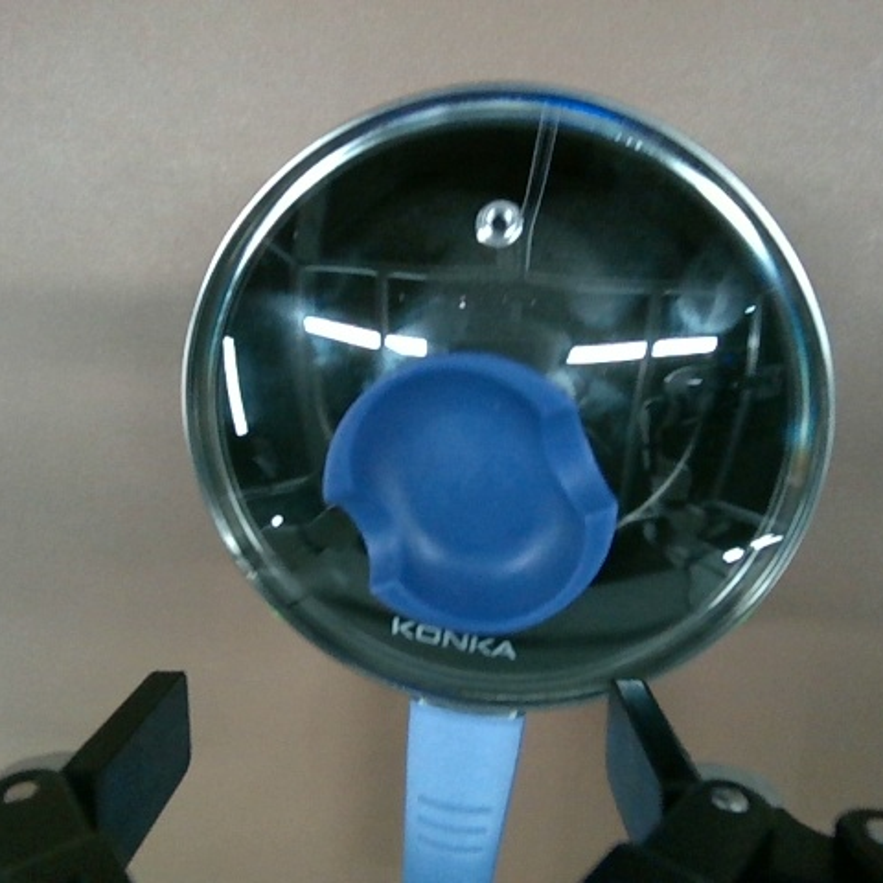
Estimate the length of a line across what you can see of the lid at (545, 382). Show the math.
Physical span ≈ 16.9 cm
Opposite edges: (207, 499), (810, 291)
Span in pixels = √((810 - 207)² + (499 - 291)²) = 638 px
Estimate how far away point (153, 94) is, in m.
0.259
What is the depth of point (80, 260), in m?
0.281
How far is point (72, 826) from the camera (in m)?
0.093
